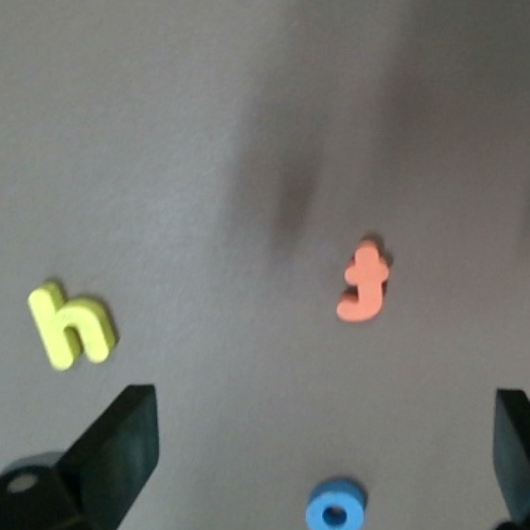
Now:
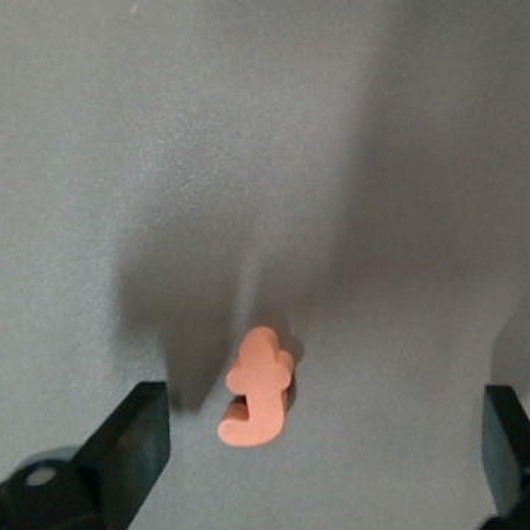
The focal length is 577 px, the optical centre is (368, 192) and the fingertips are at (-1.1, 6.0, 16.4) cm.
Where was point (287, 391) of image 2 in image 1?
[385, 283]
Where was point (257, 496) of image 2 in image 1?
[363, 357]
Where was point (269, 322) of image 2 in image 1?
[372, 237]
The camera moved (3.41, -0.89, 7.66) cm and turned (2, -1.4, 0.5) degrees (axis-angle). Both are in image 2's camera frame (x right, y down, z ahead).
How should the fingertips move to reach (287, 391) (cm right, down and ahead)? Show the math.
Match in image 1: (385, 283)
Lens distortion: small
Corrected for the turn = (385, 283) rotated by (-2, 1.4, -0.5) degrees = (400, 304)
Parallax in x = 400 - 287 = 113 px
Pixels from centre = 400 - 368 = 32 px
Depth = (focal length * move right - pixels from centre * move ahead) / parallax = (577 * 3.41 - 32 * 7.66) / 113 = (1967.57 - 245.12) / 113 = 1722.45 / 113 = 15.2 cm
Right of the camera = (x - centre x) * depth / focal length = (287 - 368) * 15.2 / 577 = -2.1 cm
Down from the camera = (y - centre y) * depth / focal length = (391 - 192) * 15.2 / 577 = 5.2 cm
From the fingertips = (right, down, depth) - fingertips = (-2.1, 5.2, 15.2) - (-1.1, 6.0, 16.4) = (-1.0, -0.8, -1.2) cm
Is that point where the fingertips would close? yes
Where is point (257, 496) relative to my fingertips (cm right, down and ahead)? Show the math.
Match in image 1: (363, 357)
Lens distortion: small
Corrected for the turn = (363, 357) rotated by (-2, 1.4, -0.5) degrees = (379, 379)
Parallax in x = 379 - 257 = 122 px
Pixels from centre = 379 - 368 = 11 px
Depth = (focal length * move right - pixels from centre * move ahead) / parallax = (577 * 3.41 - 11 * 7.66) / 122 = (1967.57 - 84.26) / 122 = 1883.31 / 122 = 15.4 cm
Right of the camera = (x - centre x) * depth / focal length = (257 - 368) * 15.4 / 577 = -3.0 cm
Down from the camera = (y - centre y) * depth / focal length = (496 - 192) * 15.4 / 577 = 8.1 cm
From the fingertips = (right, down, depth) - fingertips = (-3.0, 8.1, 15.4) - (-1.1, 6.0, 16.4) = (-1.9, 2.1, -1.0) cm
Is that point where the fingertips would close? no
